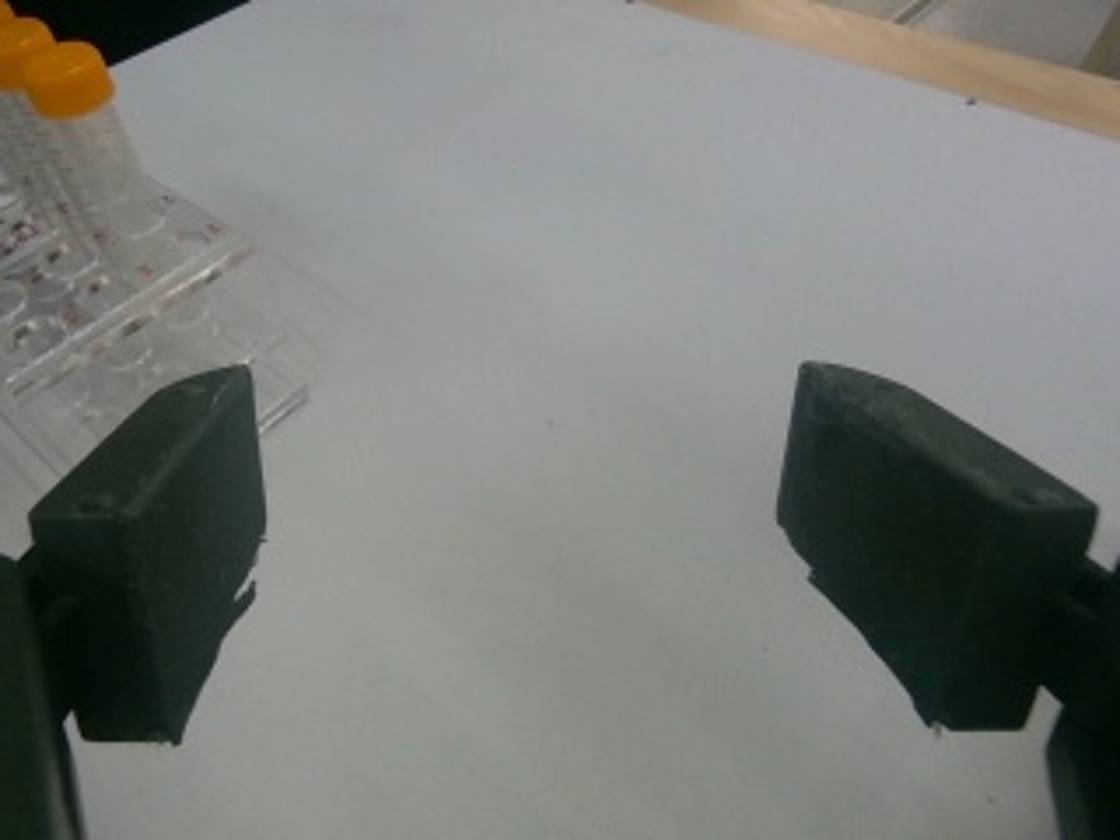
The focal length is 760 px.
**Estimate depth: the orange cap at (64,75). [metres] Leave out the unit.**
0.191

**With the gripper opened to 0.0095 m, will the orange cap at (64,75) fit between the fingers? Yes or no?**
no

